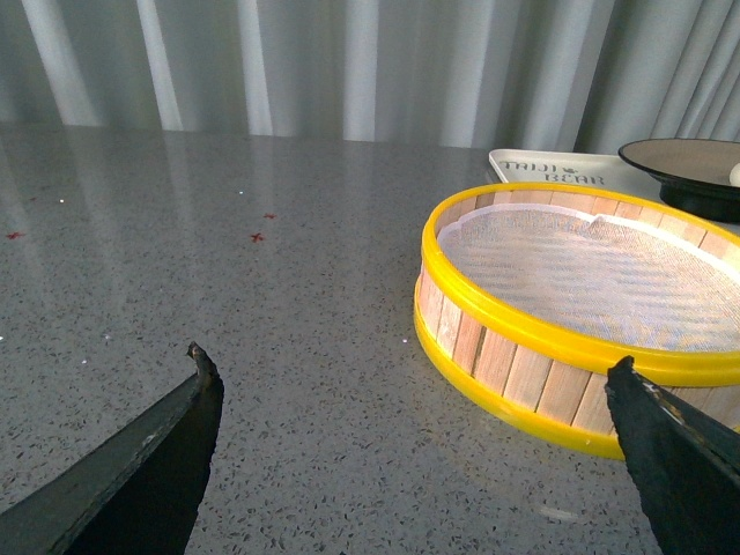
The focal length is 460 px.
Where's the yellow-rimmed steamer basket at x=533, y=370 relative to the claw, left or right? Right.
Ignoring left-right and up-down, how far ahead of the fingers along the tool axis is the yellow-rimmed steamer basket? No need to be exact. 10 cm.
